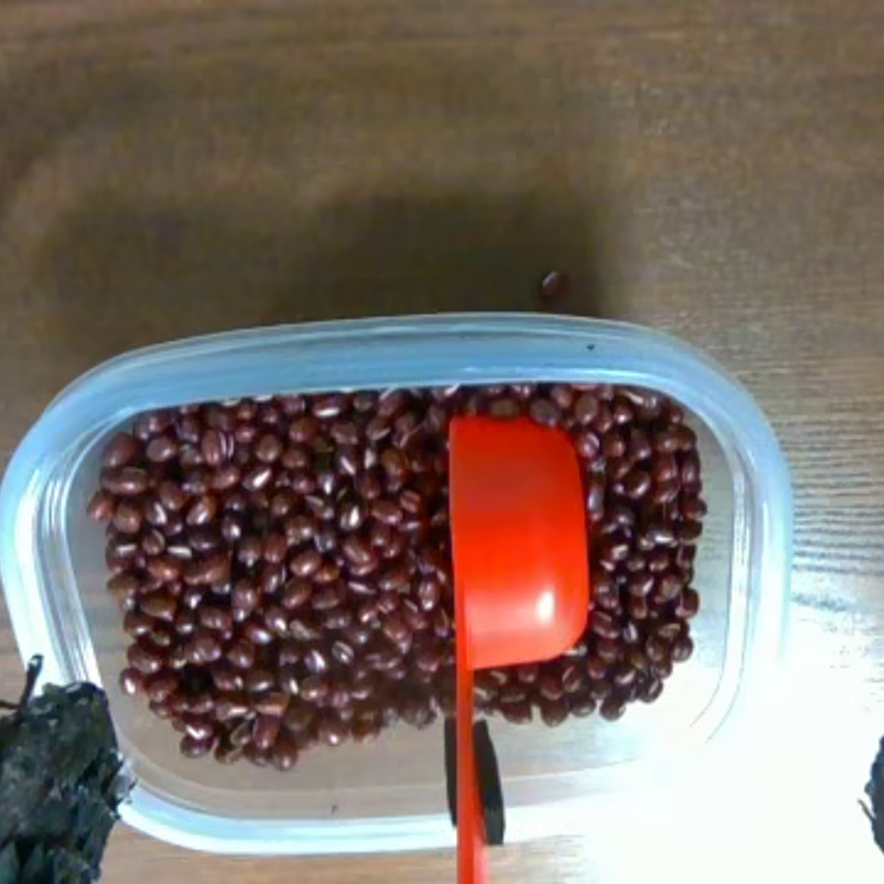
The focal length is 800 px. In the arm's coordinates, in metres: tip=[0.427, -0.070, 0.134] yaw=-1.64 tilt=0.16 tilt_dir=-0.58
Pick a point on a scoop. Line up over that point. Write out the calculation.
Scoop: at (519, 516)
Going straight down, the gripper lands at: (482, 497)
Offset right in the picture ~ 0.008 m
Offset up in the picture ~ -0.004 m
Picture right, in the arm's axes = (cos(yaw), sin(yaw)) = (cos(-1.64), sin(-1.64)) = (-0.069, -0.998)
Picture up, in the arm's axes = (-sin(yaw), cos(yaw)) = (0.998, -0.069)
Move = offset right * picture right + offset up * picture up = 0.008 * (-0.069, -0.998) + (-0.004) * (0.998, -0.069) = (-0.005, -0.008) m
New position = tip + move = (0.427, -0.070) + (-0.005, -0.008) = (0.422, -0.078) m
Distance to move = sqrt((-0.005)**2 + (-0.008)**2) = 0.009 m
Lined up before moving (within 0.02 m)? 0.009 < 0.02, so yes
